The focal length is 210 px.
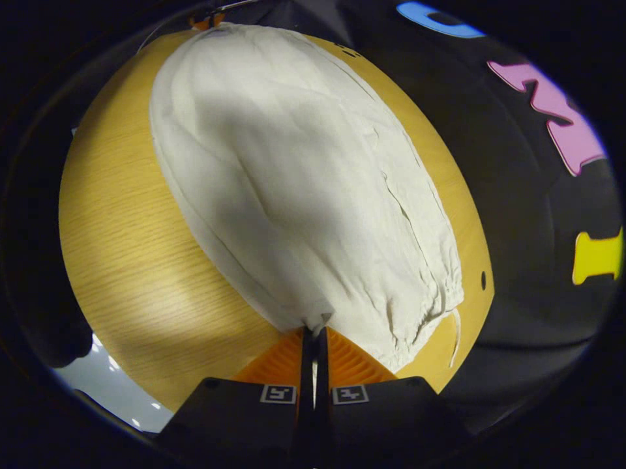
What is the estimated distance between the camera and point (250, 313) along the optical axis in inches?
4.50

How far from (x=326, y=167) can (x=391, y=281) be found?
0.123m

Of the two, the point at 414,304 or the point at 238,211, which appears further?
the point at 414,304

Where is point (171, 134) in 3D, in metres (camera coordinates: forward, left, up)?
(0.103, 0.097, 0.079)

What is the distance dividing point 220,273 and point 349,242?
3.69 inches

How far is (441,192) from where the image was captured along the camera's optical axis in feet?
1.079

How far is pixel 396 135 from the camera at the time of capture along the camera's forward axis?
275mm

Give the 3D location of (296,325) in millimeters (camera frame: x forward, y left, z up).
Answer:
(125, 11, -67)

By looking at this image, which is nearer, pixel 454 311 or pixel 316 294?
pixel 316 294

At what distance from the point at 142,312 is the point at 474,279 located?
529mm

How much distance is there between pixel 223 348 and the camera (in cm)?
9.8

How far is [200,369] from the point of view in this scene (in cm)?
8.6

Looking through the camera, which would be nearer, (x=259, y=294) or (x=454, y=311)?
(x=259, y=294)

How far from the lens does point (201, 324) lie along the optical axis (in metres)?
0.097

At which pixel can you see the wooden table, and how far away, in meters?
(134, 260), 0.085 meters

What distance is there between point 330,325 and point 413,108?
0.652 meters

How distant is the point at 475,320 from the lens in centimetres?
32.8

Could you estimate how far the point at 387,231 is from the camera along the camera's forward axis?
187 mm
